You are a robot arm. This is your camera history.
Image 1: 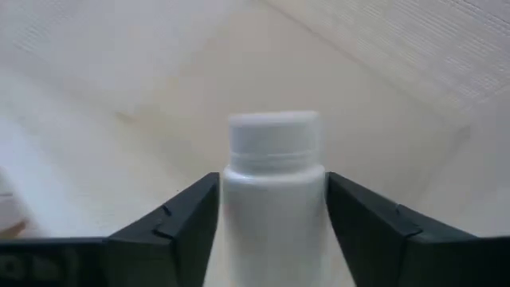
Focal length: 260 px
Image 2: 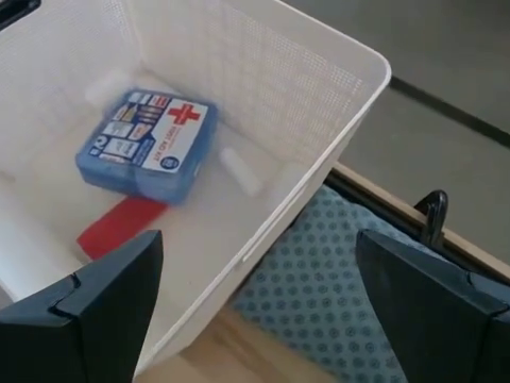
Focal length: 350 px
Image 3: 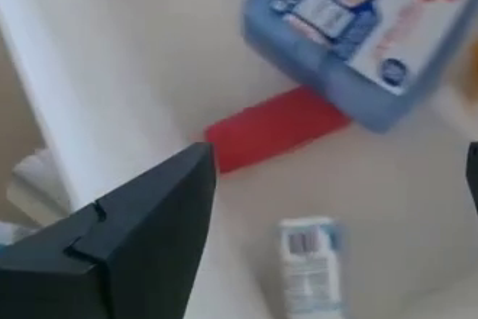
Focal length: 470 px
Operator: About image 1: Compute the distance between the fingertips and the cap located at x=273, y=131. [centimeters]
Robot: 2.5 cm
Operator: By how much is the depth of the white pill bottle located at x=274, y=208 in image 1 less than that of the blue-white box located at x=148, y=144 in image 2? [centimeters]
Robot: 32.2 cm
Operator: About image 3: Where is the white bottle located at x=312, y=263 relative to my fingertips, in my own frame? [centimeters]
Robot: left 1.0 cm, then down 15.4 cm, then forward 14.8 cm
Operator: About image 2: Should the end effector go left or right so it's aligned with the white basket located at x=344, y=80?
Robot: right
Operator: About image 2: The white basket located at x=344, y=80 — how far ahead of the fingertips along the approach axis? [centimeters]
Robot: 23.2 cm
